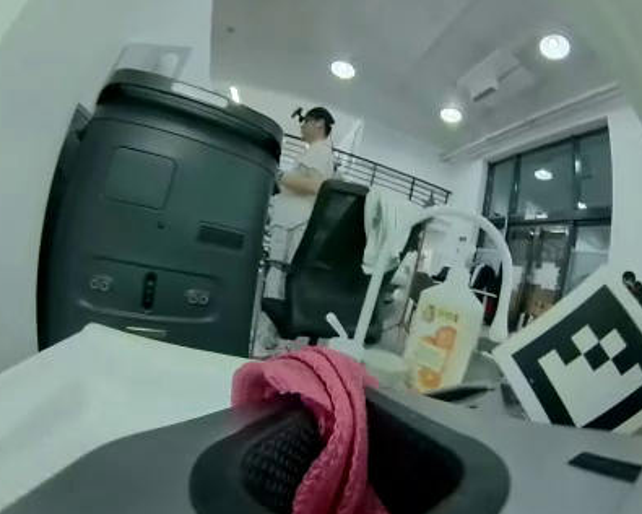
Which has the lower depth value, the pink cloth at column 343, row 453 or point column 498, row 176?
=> pink cloth at column 343, row 453
